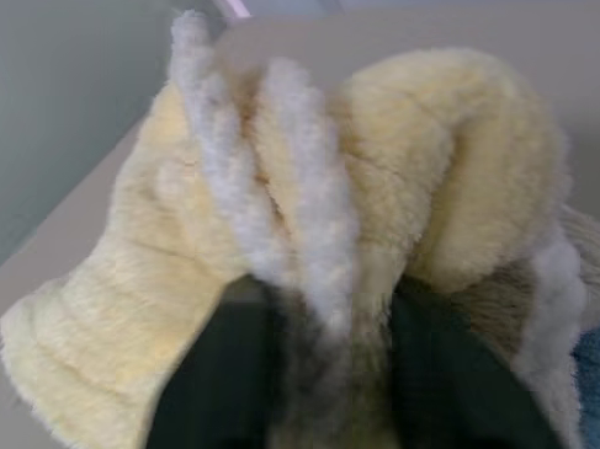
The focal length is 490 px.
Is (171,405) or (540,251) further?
(540,251)

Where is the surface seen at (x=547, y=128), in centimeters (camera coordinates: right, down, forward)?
(4.5, -1.7, 9.1)

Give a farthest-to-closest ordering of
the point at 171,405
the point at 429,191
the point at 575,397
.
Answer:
1. the point at 575,397
2. the point at 429,191
3. the point at 171,405

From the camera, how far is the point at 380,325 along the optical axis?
0.08 meters

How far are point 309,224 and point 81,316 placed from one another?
6.5 cm

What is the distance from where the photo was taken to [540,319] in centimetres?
9.5

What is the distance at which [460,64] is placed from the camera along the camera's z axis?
8.7cm

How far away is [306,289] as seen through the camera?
3.09 inches

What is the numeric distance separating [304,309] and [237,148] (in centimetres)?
3.0

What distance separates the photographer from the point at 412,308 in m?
0.08

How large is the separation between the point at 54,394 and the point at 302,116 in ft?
0.29

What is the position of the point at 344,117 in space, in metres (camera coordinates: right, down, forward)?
(0.007, -0.018, 0.084)

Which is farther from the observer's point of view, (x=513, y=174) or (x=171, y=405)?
(x=513, y=174)

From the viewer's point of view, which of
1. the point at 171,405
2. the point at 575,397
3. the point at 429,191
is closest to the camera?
the point at 171,405

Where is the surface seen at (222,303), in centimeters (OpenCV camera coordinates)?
(-1.2, 1.3, 7.6)

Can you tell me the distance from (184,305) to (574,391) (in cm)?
8.9

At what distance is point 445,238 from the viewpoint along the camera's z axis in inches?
3.50

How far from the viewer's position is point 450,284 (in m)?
0.09

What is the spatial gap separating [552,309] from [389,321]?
0.04 m

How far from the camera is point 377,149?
0.08 metres

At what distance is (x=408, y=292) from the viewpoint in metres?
0.08

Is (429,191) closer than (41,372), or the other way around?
(429,191)

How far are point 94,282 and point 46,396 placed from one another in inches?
1.30
